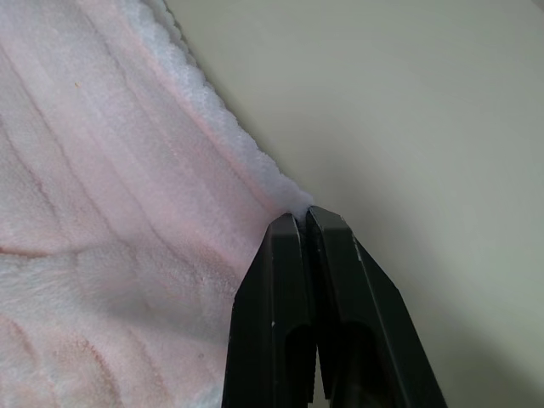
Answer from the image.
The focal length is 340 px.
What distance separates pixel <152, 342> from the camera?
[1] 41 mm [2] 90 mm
[2]
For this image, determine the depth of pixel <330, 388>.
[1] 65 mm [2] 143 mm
[1]
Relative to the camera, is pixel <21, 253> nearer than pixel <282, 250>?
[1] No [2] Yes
[1]
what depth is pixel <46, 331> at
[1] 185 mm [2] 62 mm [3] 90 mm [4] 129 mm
[3]
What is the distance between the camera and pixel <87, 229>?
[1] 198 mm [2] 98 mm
[2]
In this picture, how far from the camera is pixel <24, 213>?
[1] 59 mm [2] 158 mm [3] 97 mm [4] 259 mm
[3]
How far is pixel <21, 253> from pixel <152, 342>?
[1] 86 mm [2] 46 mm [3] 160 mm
[2]
